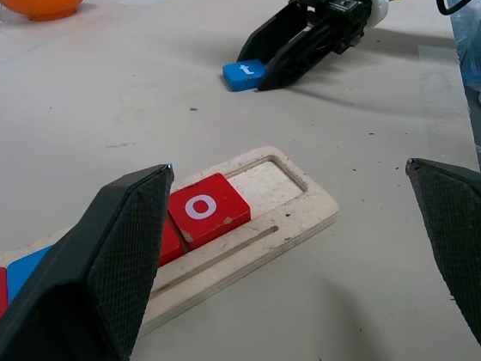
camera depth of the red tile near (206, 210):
15.6 centimeters
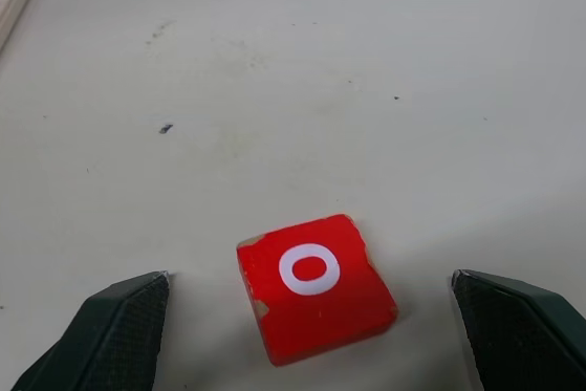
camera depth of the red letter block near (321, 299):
9.5 centimeters
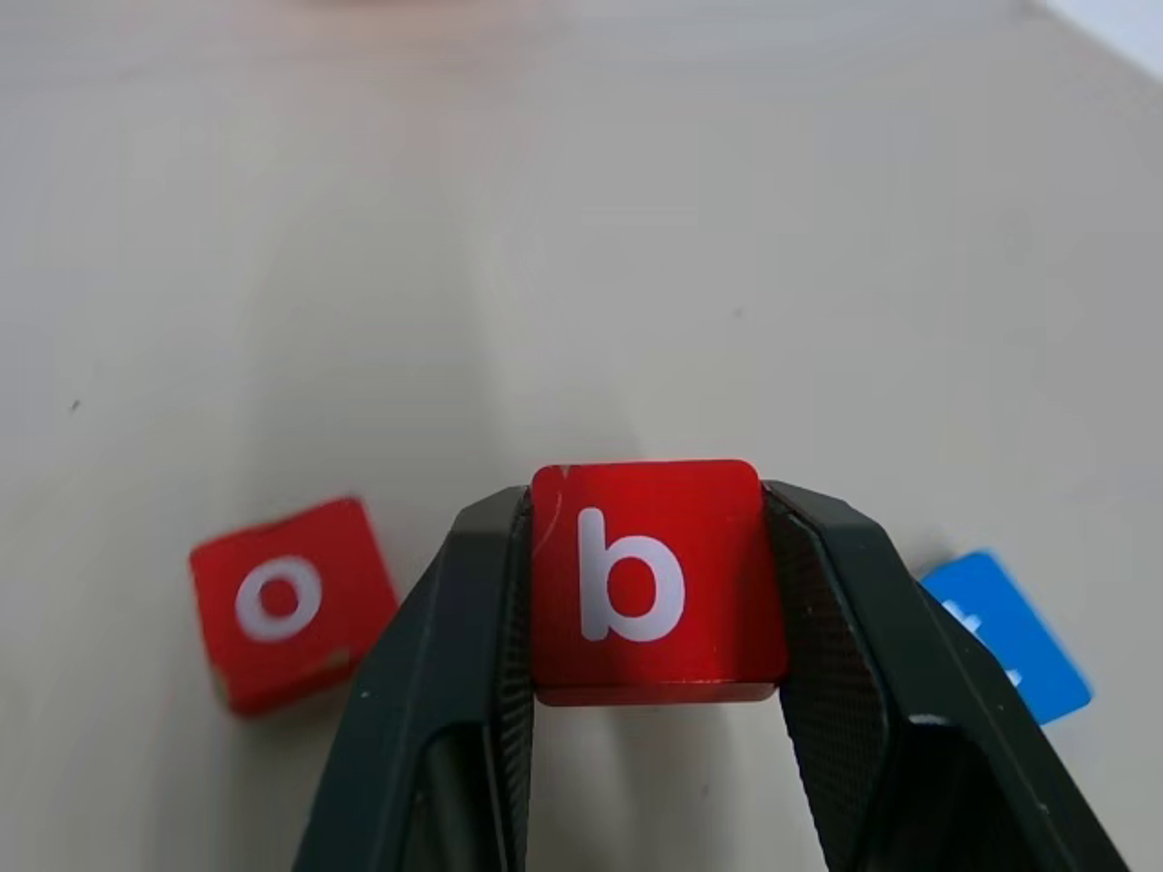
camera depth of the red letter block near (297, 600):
11.7 centimeters
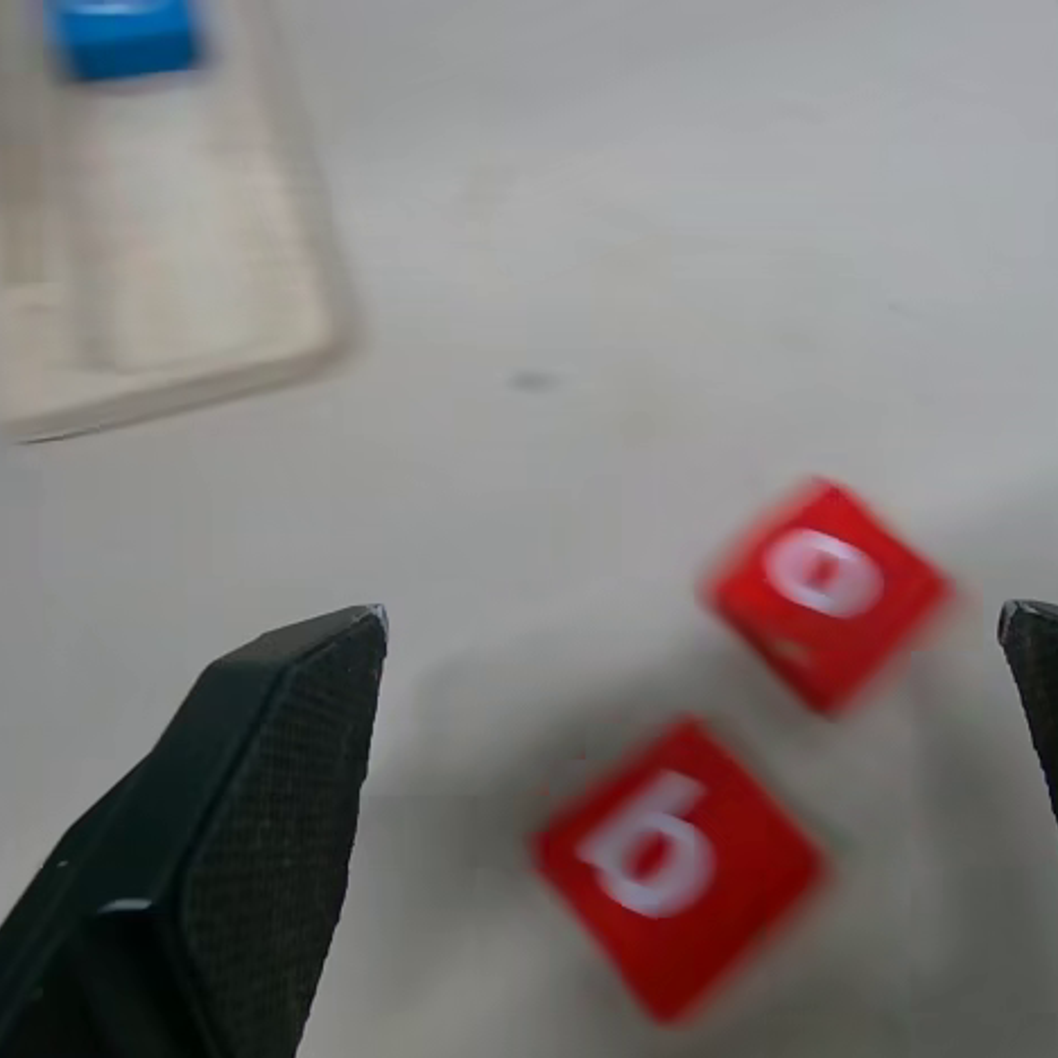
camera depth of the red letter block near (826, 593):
14.4 centimeters
